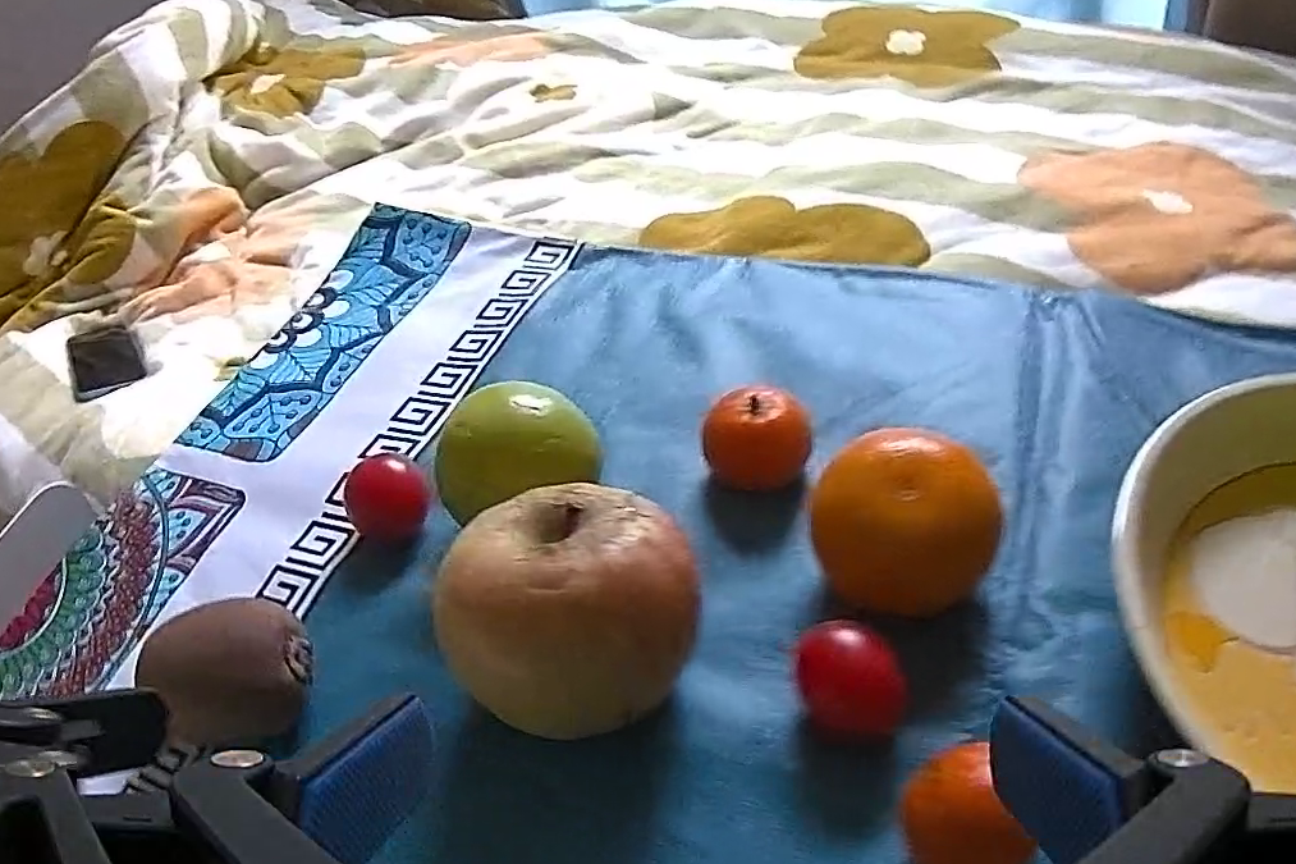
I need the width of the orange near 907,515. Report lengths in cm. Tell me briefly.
Close to 6 centimetres.
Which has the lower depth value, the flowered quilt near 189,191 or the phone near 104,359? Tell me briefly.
The phone is the nearer one.
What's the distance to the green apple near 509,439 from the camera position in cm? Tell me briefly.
Its depth is about 30 centimetres.
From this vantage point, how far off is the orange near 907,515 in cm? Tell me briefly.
It's roughly 26 centimetres from the lens.
